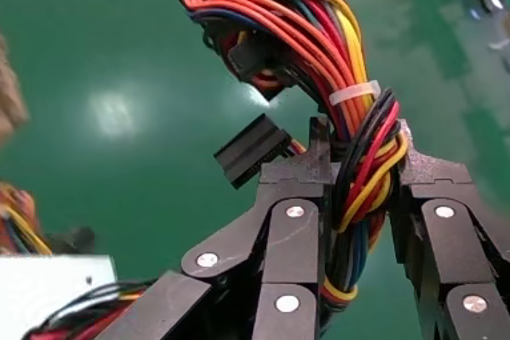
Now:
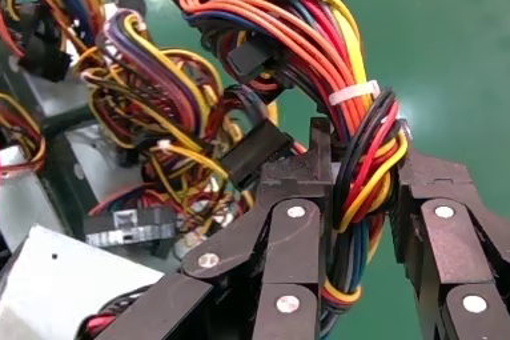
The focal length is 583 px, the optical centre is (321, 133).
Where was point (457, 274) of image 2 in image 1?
on the gripper
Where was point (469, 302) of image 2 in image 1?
on the gripper
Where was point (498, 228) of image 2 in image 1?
on the gripper
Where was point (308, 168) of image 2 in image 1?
on the gripper
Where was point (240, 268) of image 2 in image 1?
on the gripper
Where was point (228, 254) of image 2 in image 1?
on the gripper
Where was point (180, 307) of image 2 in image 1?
on the gripper
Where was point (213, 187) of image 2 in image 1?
out of view
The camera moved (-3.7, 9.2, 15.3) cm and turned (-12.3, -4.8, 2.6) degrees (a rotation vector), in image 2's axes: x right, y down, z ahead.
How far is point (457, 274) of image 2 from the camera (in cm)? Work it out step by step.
Match in image 1: it moves with the camera, so can't triangulate
Estimated depth ≈ 9.6 cm
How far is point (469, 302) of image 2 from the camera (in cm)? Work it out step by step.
Match in image 1: it moves with the camera, so can't triangulate
Estimated depth ≈ 8.9 cm
